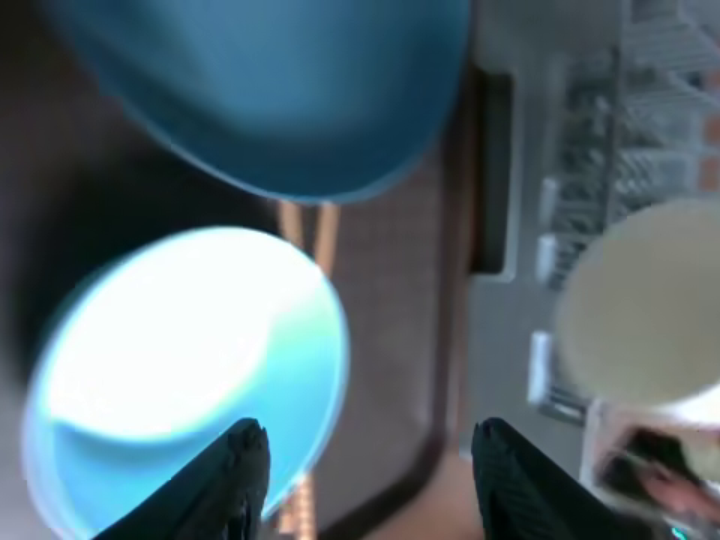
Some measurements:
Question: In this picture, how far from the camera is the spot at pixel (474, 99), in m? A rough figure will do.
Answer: I'd estimate 0.35 m.

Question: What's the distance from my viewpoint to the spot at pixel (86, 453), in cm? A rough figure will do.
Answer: Somewhere near 18 cm.

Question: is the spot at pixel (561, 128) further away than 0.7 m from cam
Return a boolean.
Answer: False

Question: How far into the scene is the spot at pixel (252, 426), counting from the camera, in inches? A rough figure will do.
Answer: Roughly 4 in.

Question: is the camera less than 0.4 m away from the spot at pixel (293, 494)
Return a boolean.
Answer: True

